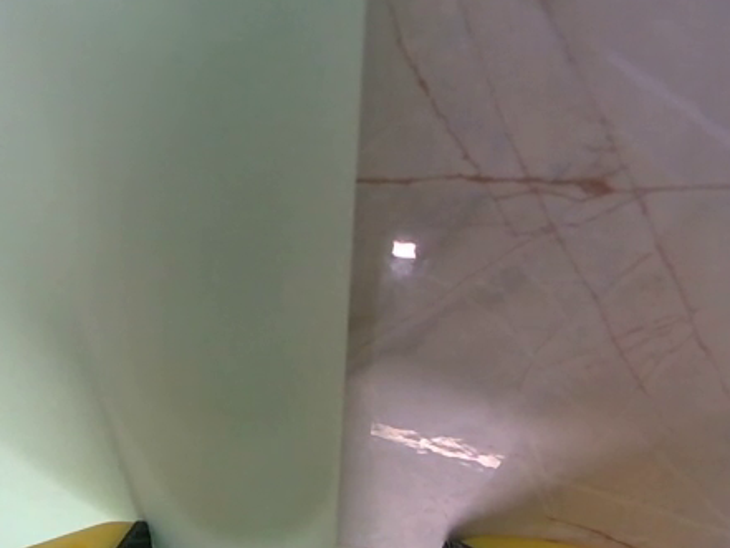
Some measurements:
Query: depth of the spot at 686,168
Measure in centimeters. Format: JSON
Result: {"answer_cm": 5.5}
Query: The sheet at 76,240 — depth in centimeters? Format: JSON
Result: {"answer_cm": 7.1}
